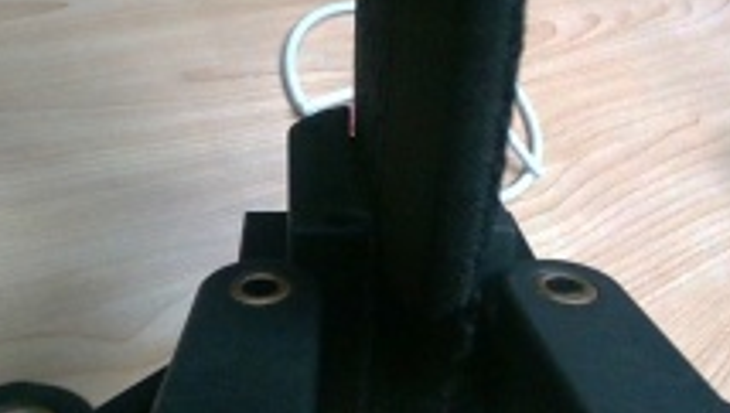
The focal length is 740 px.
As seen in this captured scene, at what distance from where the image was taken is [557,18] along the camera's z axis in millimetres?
477

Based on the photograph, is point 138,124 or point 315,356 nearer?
point 315,356

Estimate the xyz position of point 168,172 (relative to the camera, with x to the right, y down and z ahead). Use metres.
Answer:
(-0.076, -0.013, 0.281)

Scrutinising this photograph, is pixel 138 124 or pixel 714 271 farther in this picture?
pixel 714 271

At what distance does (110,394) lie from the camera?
0.734 ft

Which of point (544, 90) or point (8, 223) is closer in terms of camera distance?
point (8, 223)

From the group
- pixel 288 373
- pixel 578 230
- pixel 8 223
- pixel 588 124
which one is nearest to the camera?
pixel 288 373

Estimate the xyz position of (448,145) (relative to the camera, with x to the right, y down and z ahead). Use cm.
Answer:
(0.7, -0.5, 6.4)

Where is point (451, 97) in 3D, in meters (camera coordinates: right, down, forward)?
(0.007, -0.009, 0.061)

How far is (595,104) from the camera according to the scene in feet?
1.41

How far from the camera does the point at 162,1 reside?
339 mm

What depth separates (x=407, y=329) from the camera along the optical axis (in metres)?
0.08

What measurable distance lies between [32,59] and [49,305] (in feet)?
0.36

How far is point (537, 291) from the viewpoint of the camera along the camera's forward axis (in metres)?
0.08

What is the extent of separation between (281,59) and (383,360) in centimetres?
28.1

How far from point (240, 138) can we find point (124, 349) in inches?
4.21

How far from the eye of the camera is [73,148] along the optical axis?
0.885 ft

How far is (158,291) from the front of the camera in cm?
25.1

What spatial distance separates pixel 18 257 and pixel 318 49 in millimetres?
181

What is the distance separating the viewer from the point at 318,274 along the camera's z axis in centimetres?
8.1

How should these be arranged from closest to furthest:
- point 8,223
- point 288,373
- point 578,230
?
1. point 288,373
2. point 8,223
3. point 578,230

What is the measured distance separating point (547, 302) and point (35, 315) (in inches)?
7.71

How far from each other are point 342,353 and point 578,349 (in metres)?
0.03
